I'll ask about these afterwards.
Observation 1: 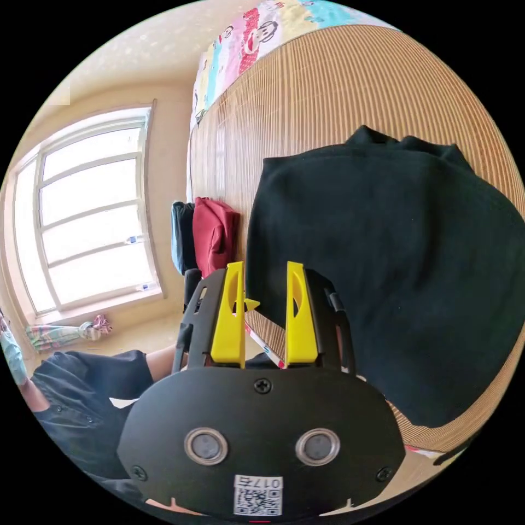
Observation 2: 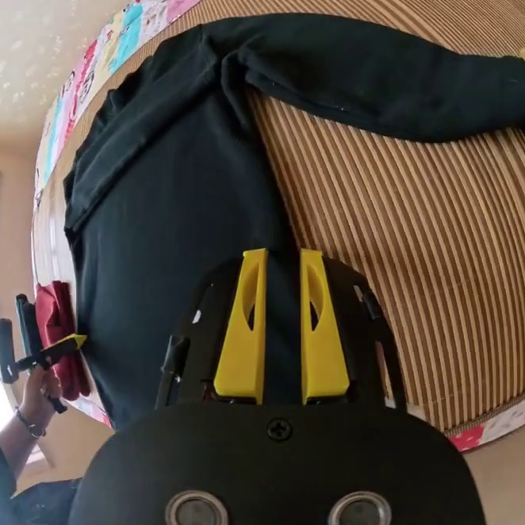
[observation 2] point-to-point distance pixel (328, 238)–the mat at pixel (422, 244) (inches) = 2.6
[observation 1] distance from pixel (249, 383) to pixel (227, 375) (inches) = 0.3
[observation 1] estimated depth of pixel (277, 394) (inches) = 1.7
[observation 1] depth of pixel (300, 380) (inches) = 1.8
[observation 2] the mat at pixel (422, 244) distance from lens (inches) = 4.8
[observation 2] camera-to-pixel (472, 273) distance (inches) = 4.1
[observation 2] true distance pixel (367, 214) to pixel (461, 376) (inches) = 5.2
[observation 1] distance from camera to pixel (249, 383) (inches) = 1.8
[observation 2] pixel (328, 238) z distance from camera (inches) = 6.0
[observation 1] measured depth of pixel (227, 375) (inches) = 1.9
